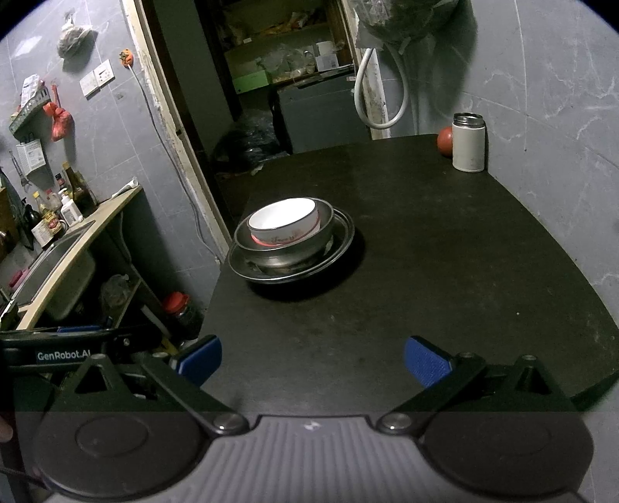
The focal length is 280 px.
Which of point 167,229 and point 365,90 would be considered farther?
point 167,229

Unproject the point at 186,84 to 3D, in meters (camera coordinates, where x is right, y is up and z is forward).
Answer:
(-0.792, 1.129, 1.376)

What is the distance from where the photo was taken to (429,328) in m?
0.254

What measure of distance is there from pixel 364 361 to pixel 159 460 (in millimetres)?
226

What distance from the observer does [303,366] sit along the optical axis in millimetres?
257

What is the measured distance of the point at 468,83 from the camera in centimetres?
41.3

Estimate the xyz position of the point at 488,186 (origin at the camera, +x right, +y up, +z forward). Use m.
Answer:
(0.302, 0.141, 0.418)

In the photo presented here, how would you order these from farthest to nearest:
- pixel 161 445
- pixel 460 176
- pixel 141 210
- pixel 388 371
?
pixel 141 210, pixel 460 176, pixel 388 371, pixel 161 445

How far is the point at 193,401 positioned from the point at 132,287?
1290 millimetres

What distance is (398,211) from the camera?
0.412 meters

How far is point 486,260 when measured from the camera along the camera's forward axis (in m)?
0.299

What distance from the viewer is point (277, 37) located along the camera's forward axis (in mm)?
1524

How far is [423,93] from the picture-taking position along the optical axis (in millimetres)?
671

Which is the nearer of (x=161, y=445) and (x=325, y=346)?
(x=161, y=445)

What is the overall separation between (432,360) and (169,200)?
3.858 ft

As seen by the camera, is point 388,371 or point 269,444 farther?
point 388,371

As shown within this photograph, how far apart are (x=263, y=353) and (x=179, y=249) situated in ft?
3.605

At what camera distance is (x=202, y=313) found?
1.470 meters

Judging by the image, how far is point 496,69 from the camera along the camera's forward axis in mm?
305

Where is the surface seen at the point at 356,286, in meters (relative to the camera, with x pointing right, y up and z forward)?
(0.047, -0.021, 0.319)

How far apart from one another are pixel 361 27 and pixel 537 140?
1.707 feet

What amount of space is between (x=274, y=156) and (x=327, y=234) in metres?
1.628

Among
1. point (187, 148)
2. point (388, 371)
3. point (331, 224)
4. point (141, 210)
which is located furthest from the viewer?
point (141, 210)
